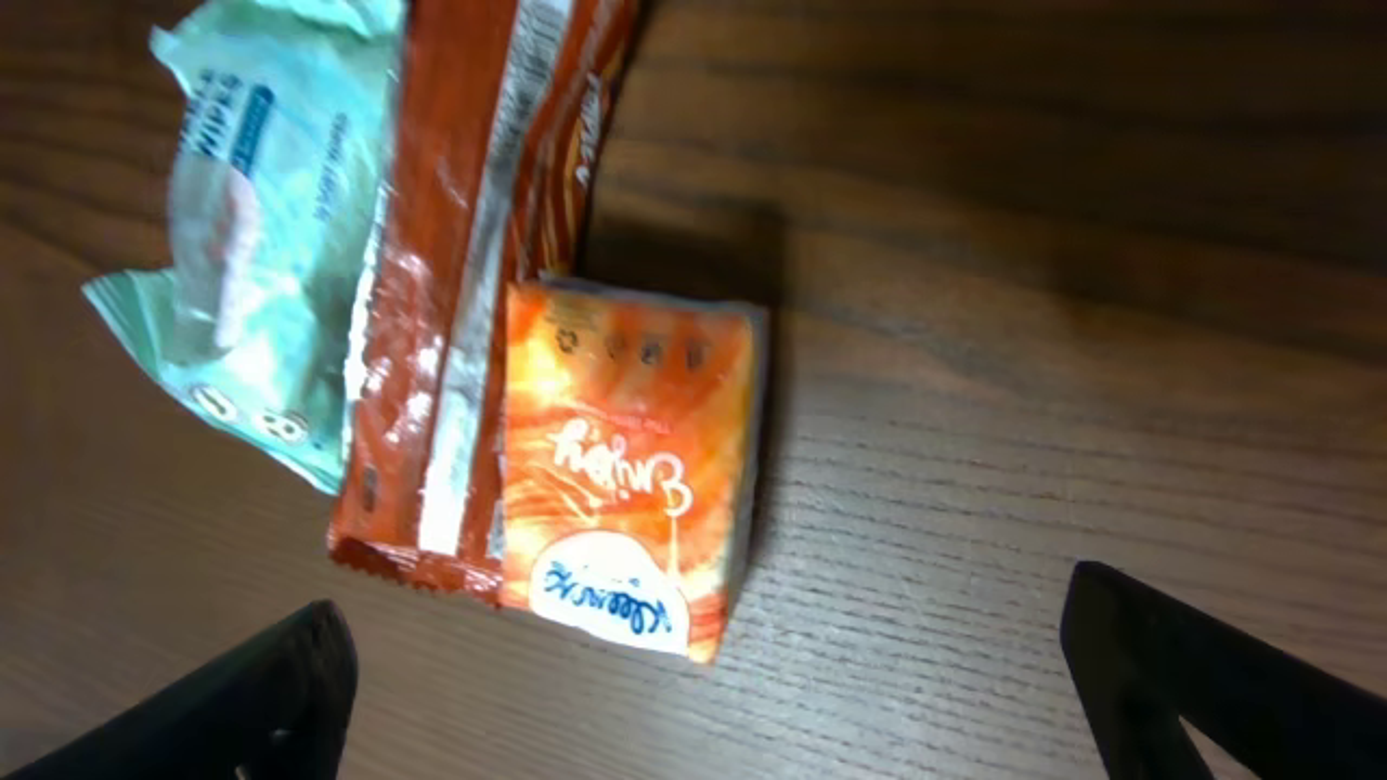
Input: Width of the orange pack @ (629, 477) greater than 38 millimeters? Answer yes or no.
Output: yes
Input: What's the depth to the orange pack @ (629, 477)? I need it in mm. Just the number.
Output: 137
